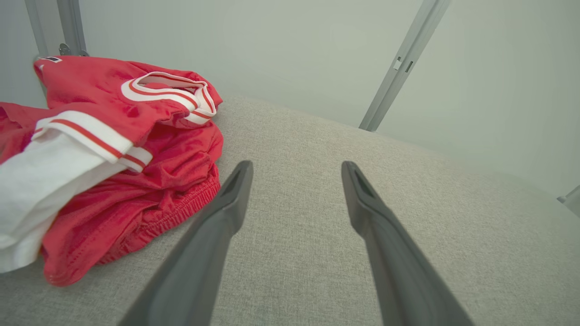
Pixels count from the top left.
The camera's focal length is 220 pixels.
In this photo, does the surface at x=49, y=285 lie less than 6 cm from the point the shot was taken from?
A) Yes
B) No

B

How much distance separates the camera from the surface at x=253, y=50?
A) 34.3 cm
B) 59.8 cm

B

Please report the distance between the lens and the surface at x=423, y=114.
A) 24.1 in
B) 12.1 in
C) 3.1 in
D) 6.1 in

A

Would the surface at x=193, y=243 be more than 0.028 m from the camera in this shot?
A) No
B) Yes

B

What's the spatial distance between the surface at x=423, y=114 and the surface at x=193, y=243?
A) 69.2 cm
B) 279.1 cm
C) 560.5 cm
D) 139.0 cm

A

